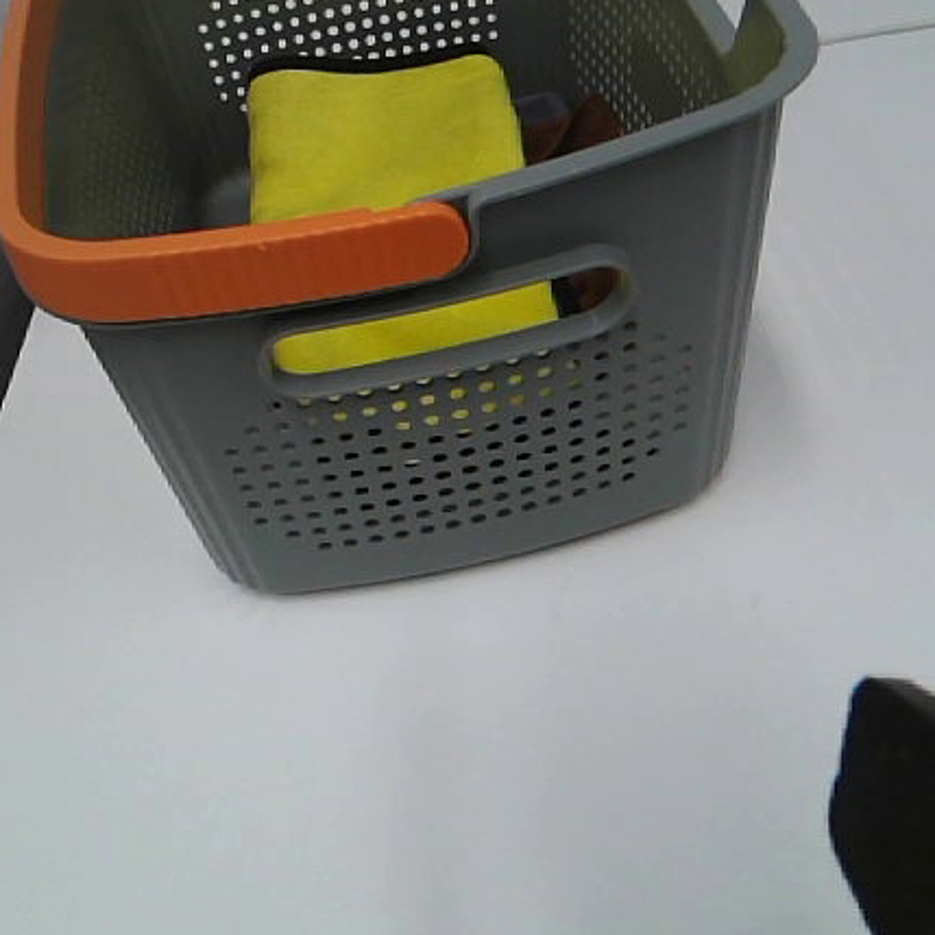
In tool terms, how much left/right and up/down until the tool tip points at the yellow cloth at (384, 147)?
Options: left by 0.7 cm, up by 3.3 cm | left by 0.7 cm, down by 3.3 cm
left by 0.7 cm, up by 3.3 cm
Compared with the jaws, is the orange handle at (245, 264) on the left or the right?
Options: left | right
left
